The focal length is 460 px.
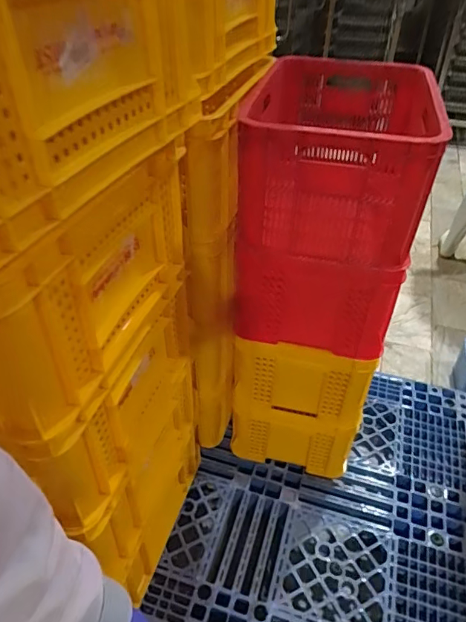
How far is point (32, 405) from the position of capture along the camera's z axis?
55.8cm

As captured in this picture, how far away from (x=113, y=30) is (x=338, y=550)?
123.5cm

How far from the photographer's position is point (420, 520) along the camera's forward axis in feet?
4.155

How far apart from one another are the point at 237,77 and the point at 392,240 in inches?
17.64

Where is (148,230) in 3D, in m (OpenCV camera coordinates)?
(-0.138, -0.132, 0.752)

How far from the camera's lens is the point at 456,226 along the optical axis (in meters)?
2.349

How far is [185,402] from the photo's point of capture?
1.102 meters

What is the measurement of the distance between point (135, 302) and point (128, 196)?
0.189 meters

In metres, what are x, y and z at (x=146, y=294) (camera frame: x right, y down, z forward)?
(-0.149, -0.029, 0.796)

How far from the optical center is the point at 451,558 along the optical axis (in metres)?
1.194

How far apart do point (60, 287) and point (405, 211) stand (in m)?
0.587

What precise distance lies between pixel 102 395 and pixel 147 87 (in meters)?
0.433

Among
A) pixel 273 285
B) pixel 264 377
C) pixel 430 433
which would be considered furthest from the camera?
pixel 430 433

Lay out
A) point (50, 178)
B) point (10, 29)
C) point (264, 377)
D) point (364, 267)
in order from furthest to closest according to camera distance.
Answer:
point (264, 377)
point (364, 267)
point (50, 178)
point (10, 29)

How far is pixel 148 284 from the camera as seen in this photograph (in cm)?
79.3

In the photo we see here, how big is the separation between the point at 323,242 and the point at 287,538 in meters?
0.808

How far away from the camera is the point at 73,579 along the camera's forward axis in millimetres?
429

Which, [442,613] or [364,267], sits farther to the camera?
[442,613]

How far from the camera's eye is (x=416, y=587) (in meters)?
1.141

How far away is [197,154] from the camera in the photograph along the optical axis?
2.881 ft

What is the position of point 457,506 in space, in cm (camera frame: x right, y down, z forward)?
(63.5, 55.2, 129.8)

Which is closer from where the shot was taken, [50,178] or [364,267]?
[50,178]
